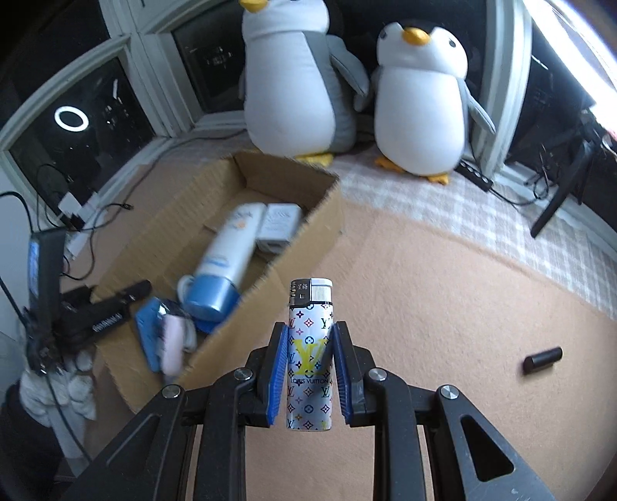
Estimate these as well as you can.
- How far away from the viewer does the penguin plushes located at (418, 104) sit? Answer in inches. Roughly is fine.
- I'd say 8 inches.
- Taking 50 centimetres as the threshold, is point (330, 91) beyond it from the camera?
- No.
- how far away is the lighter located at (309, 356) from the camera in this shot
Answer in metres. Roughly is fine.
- The depth is 0.10 metres.
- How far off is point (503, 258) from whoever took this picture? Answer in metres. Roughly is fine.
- I'd estimate 0.20 metres.
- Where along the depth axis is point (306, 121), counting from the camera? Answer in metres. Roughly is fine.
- Close to 0.27 metres.
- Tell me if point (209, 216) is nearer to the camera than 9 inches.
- No.
